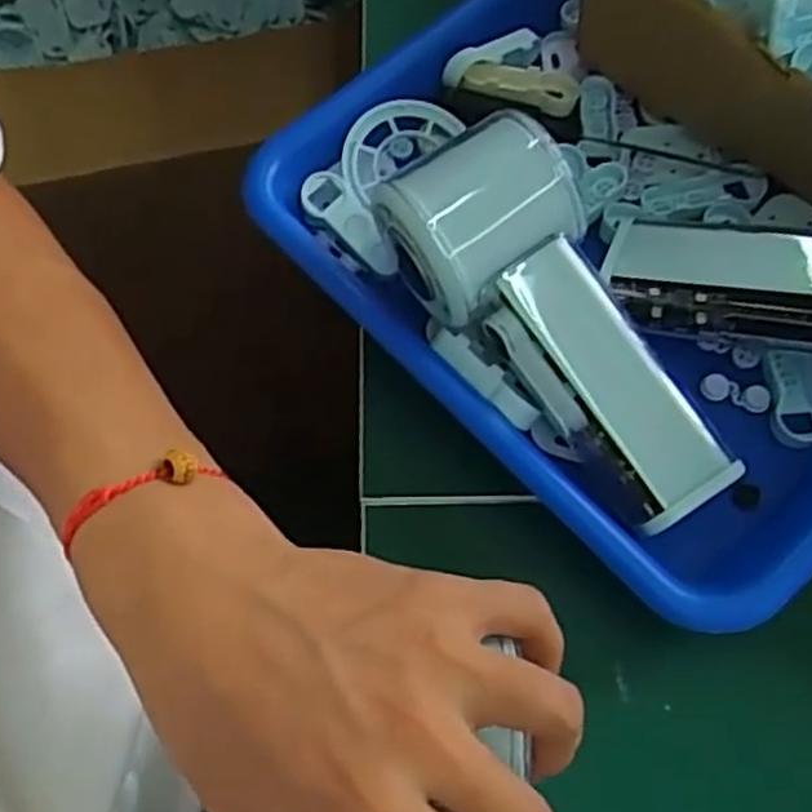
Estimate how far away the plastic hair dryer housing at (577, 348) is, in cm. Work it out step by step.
Opposite edges: (444, 147), (665, 530)
True size: about 15.3 cm
Size in the image = sqrt((665 - 444)^2 + (530 - 147)^2) = 442 px
Focal length: about 870 px
Distance = focal length * true size / size in the image = 870 * 15.3 / 442 = 30.1 cm
